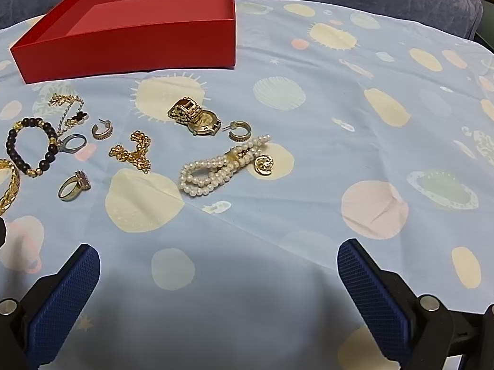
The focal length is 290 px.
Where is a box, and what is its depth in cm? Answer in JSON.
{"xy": [129, 50], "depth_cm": 25.3}
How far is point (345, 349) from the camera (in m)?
0.115
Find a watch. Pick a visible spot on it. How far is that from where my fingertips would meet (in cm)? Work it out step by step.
Where the fingertips would meet: at (218, 238), depth ≈ 12.9 cm
Watch: at (201, 120), depth ≈ 22.1 cm
Ahead = object depth - fingertip depth = 22.1 - 12.9 = 9.2 cm
Right of the fingertips ≈ -1.2 cm
Down from the fingertips ≈ -6.5 cm
Distance = √(ahead² + right² + down²) = √(9.2² + (-1.2)² + (-6.5)²) = 11.3 cm
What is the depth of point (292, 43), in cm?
30.2
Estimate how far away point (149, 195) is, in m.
0.179
